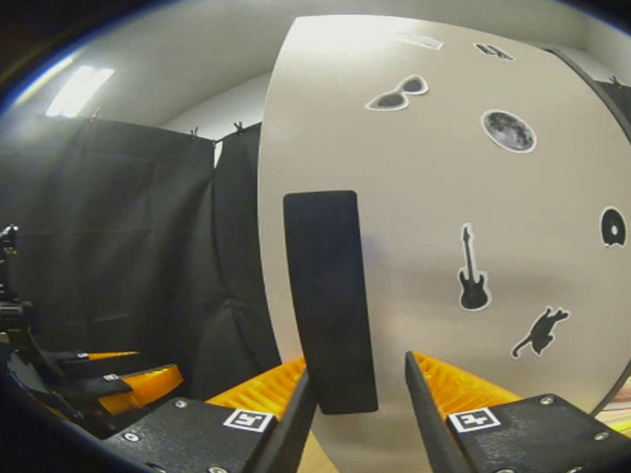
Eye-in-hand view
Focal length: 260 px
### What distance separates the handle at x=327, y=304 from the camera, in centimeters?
It's about 12.2 cm away.

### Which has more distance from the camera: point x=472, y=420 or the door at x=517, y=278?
Looks like the door at x=517, y=278.

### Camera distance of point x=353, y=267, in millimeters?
Looks like 122 mm.

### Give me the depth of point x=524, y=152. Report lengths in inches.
Point x=524, y=152 sits about 4.9 in away.

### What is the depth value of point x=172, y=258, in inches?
21.5 in, roughly.

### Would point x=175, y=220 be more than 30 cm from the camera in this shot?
Yes

